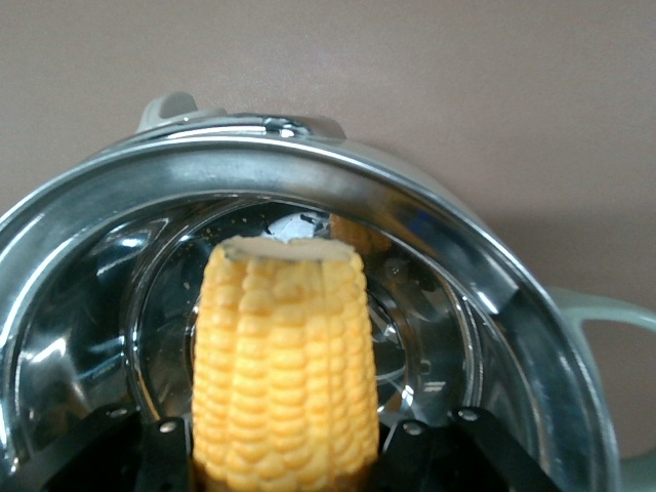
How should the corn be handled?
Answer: Grip it firmly but gently around its sides so the kernels aren't crushed.
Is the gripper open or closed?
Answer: Closed around an object
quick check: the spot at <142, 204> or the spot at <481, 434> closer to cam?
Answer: The spot at <481, 434>
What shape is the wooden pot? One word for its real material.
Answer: Metal
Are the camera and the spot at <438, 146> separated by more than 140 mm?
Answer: Yes
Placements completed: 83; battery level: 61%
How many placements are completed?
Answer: 83 placements have been completed.
